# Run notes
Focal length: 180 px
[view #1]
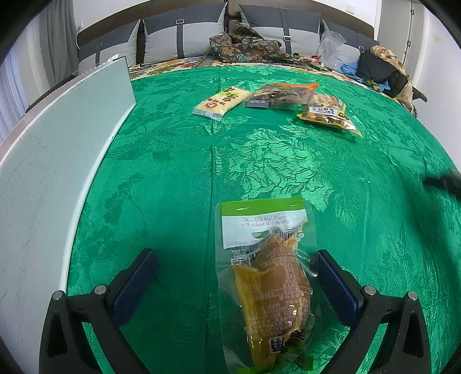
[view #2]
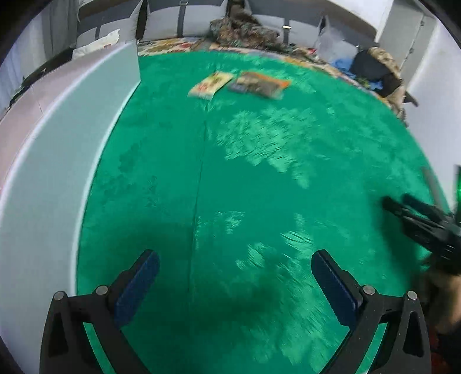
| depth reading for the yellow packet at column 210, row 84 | 27 centimetres |
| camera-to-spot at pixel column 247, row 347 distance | 10 centimetres |
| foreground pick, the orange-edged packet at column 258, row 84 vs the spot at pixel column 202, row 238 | The spot at pixel column 202, row 238 |
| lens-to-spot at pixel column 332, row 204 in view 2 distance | 18 centimetres |
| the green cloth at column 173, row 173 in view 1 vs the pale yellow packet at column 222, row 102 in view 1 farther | The pale yellow packet |
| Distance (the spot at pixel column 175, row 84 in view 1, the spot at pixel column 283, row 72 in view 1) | 28 centimetres |
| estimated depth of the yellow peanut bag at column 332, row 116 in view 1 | 19 centimetres |
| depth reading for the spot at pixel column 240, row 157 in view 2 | 20 centimetres |
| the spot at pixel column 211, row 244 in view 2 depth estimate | 15 centimetres |
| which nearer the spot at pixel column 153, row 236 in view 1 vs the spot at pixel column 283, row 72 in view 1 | The spot at pixel column 153, row 236 in view 1 |
